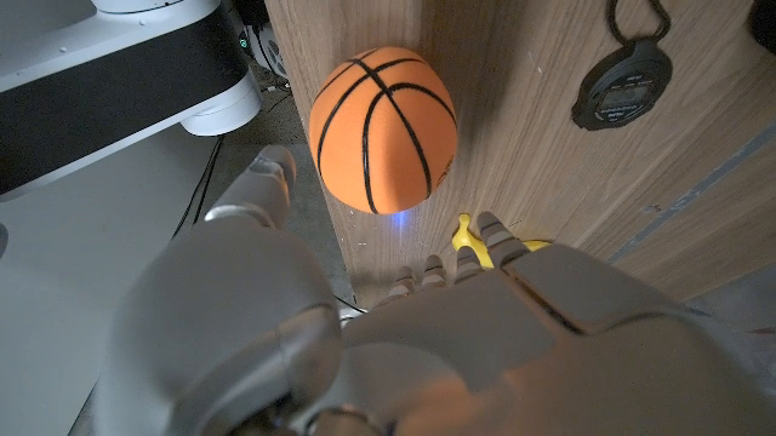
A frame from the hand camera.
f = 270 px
The ball measures 10.5 cm across.
The ball is at a depth of 16.9 cm.
